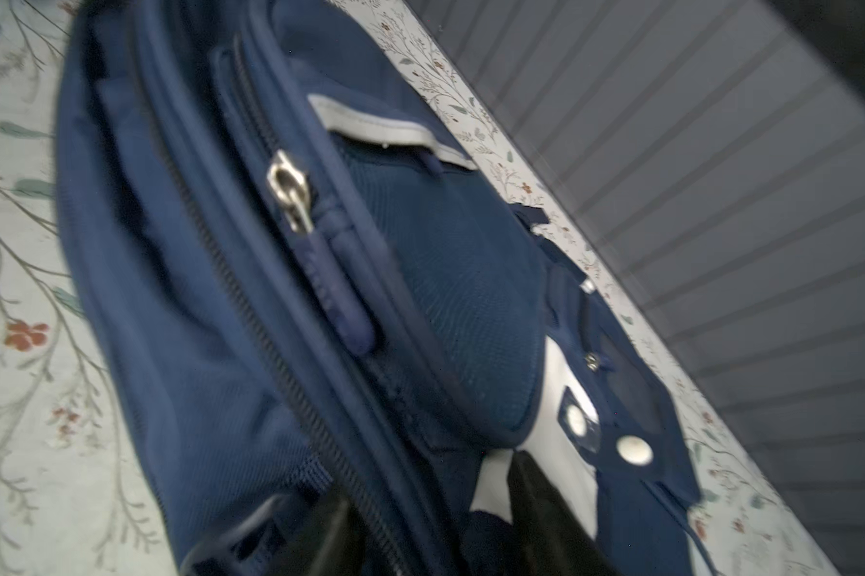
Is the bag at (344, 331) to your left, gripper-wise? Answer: Yes
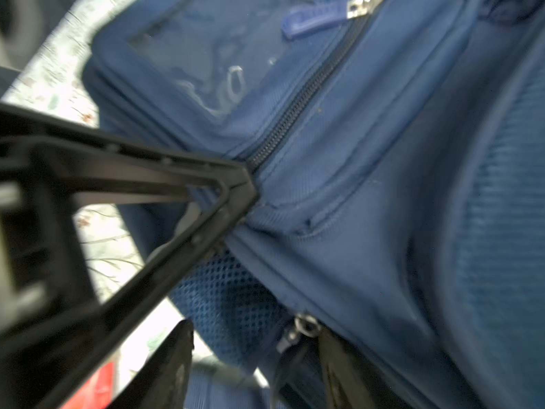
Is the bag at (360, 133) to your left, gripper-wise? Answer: No
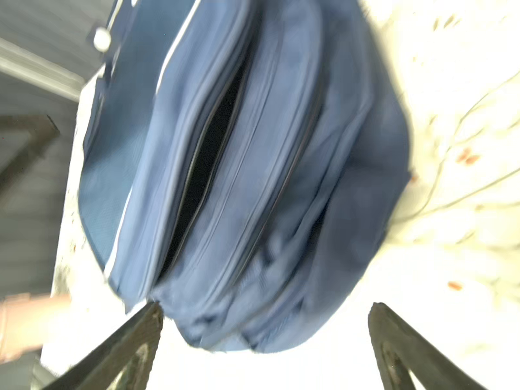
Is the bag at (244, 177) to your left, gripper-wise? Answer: Yes
